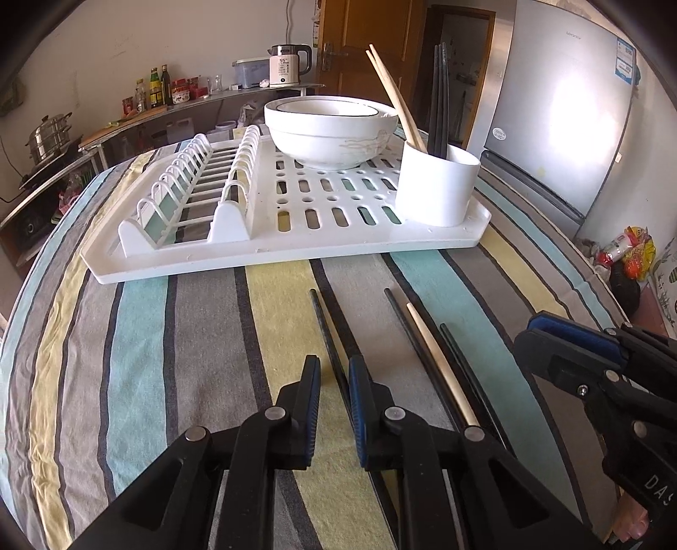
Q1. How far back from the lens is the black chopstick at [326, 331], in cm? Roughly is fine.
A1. 15 cm

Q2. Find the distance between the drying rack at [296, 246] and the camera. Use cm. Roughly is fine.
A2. 17 cm

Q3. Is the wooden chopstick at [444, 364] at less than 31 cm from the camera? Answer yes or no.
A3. yes

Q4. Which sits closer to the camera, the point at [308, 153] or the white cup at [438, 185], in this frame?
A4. the white cup at [438, 185]

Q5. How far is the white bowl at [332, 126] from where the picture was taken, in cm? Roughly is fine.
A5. 20 cm

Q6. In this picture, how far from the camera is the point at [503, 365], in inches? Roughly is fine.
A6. 5 in

